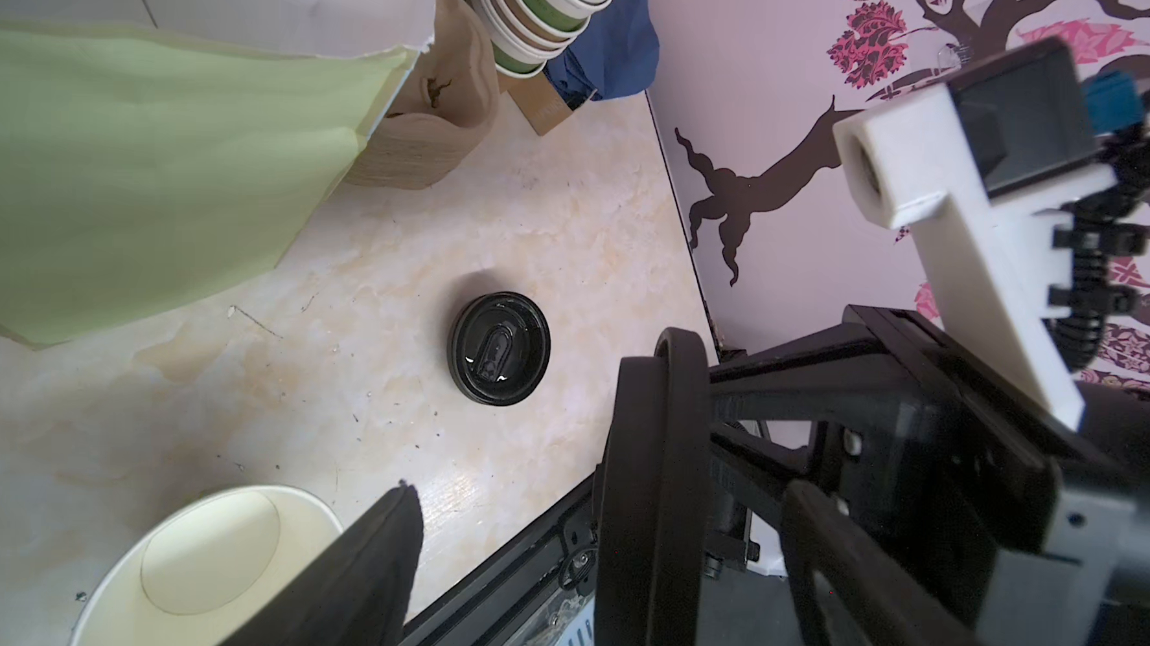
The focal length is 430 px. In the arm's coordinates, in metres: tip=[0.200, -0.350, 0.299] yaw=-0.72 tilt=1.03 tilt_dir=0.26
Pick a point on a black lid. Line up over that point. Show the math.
Black lid: at (501, 338)
Going straight down, the gripper lands at: (593, 516)
Gap right in the picture ≈ 0.132 m, after correcting for the viewing angle (in raw pixels, the point is left of the landing spot)
Gap up in the picture ≈ 0.085 m
Picture right, in the arm's axes = (cos(yaw), sin(yaw)) = (cos(-0.72), sin(-0.72)) = (0.752, -0.659)
Picture up, in the arm's axes = (-sin(yaw), cos(yaw)) = (0.659, 0.752)
Move = gap right · picture right + gap up · picture up = 0.132 · (0.752, -0.659) + 0.085 · (0.659, 0.752) = (0.155, -0.023) m
New position = tip + move = (0.200, -0.350) + (0.155, -0.023) = (0.355, -0.373) m
Distance to move = √(0.155² + (-0.023)²) = 0.157 m
Lined up to begin with (within 0.02 m)? 0.157 ≥ 0.02, so no
